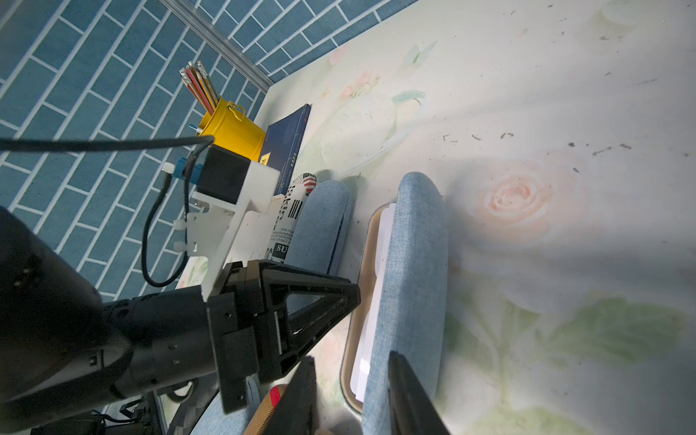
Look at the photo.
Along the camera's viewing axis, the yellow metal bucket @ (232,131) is 50 cm out.
